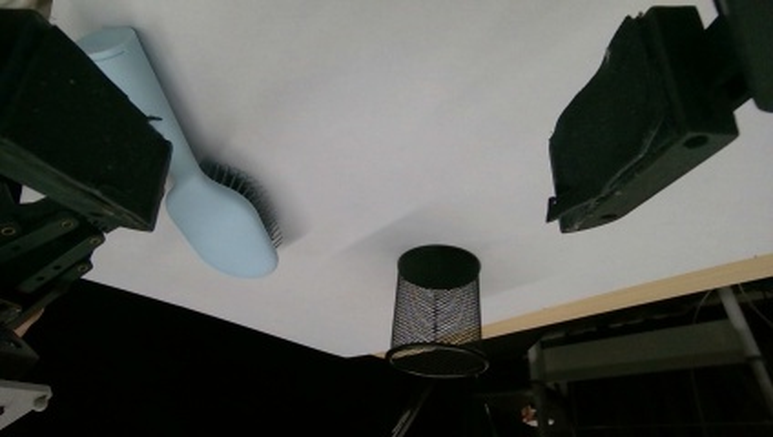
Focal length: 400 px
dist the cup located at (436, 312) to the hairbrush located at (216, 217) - 0.191 m.
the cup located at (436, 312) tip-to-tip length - 0.125 m.
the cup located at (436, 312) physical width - 0.076 m.
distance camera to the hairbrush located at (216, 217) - 0.295 m.
